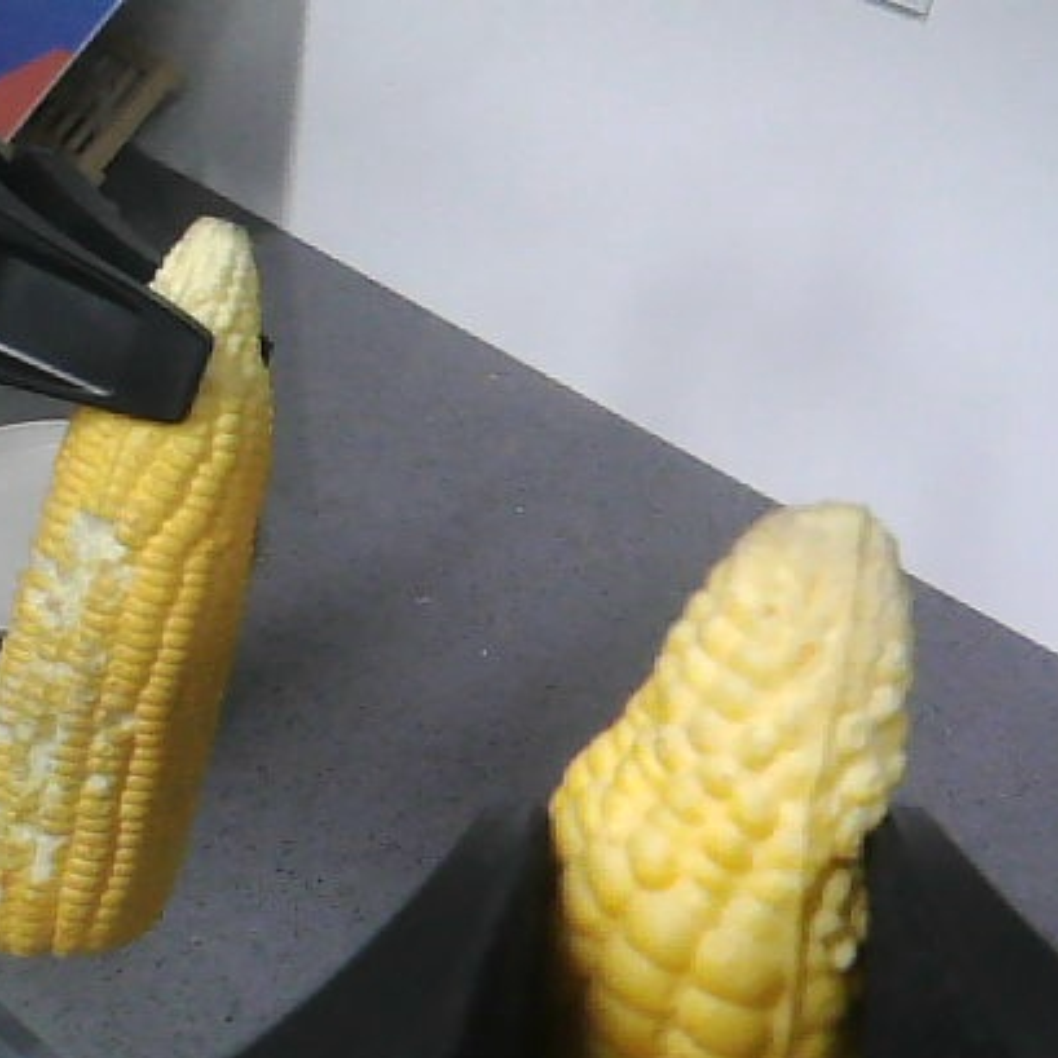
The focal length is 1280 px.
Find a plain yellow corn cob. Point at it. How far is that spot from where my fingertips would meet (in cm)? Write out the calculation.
Where the fingertips would meet: at (710, 903), depth ≈ 12.0 cm
Plain yellow corn cob: at (109, 673), depth ≈ 29.3 cm
Forward = object depth - fingertip depth = 29.3 - 12.0 = 17.3 cm
Right of the fingertips ≈ -13.7 cm
Down from the fingertips ≈ -1.0 cm
Total distance = sqrt(forward^2 + right^2 + down^2) = sqrt(17.3^2 + (-13.7)^2 + (-1.0)^2) = 22.1 cm
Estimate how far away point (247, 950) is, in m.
0.592
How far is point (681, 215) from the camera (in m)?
0.889
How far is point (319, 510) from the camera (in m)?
0.834
